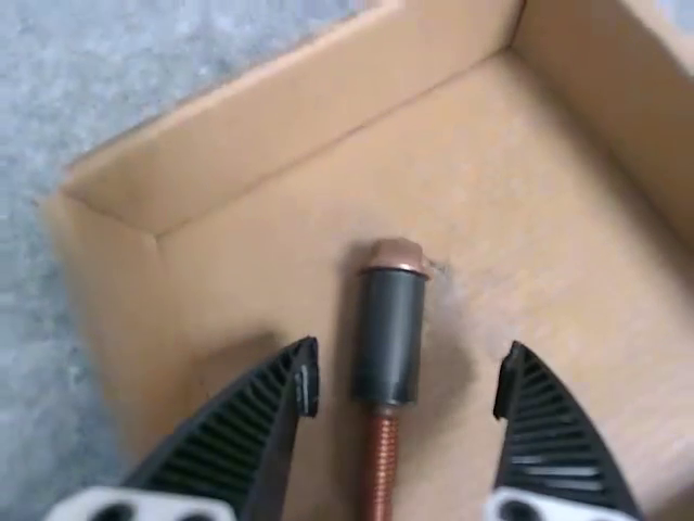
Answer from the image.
**The shallow brown cardboard box at (x=271, y=119) and point (x=137, y=449): distance?**
About 9.0 centimeters.

**How much farther from the camera is point (x=394, y=326) than point (x=137, y=449)?**
About 2.5 centimeters.

**How far does the camera sit from the shallow brown cardboard box at (x=271, y=119)?**
About 13.9 centimeters.

